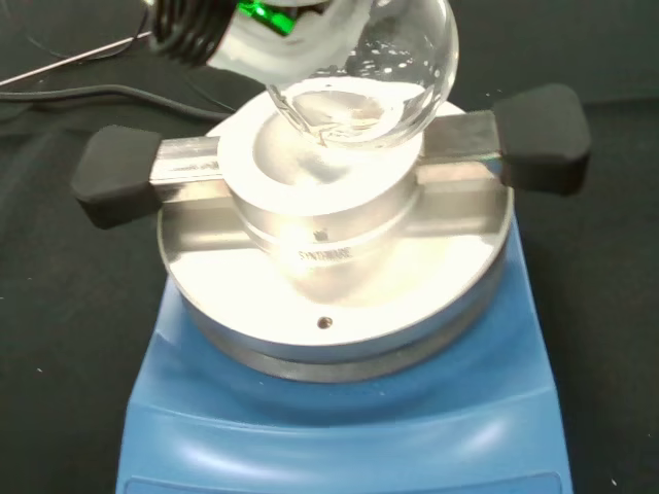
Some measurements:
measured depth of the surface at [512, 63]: 0.443 metres.
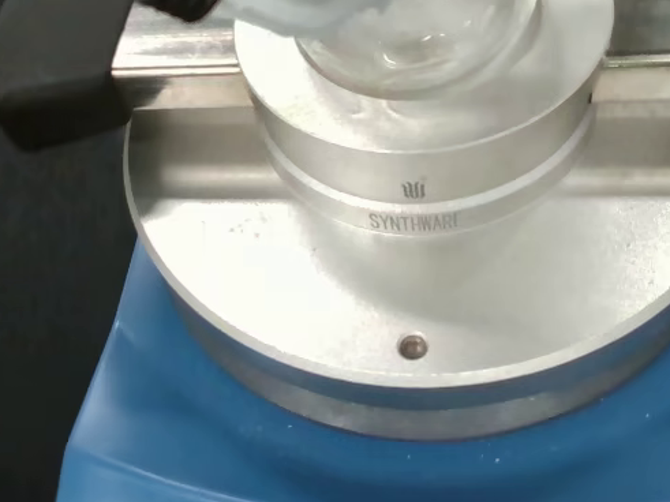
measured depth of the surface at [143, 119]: 0.197 metres.
